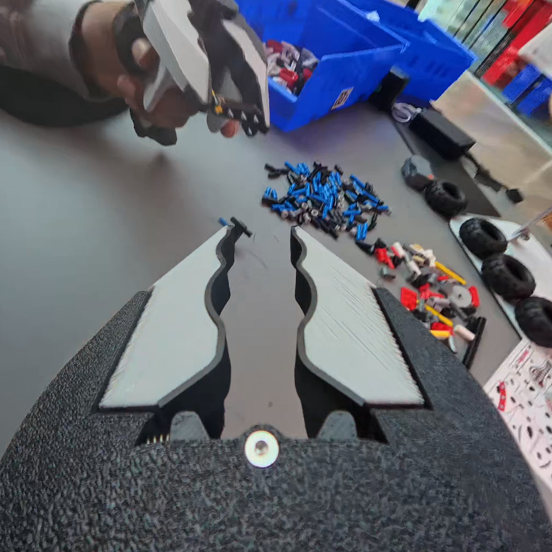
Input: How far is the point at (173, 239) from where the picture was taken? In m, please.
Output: 0.245 m
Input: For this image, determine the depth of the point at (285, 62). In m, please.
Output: 0.498 m
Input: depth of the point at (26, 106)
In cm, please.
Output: 24.9 cm
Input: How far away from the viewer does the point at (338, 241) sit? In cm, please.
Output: 31.3 cm
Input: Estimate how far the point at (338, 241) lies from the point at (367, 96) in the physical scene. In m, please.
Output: 0.385 m
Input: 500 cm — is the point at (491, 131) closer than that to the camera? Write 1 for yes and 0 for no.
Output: 1
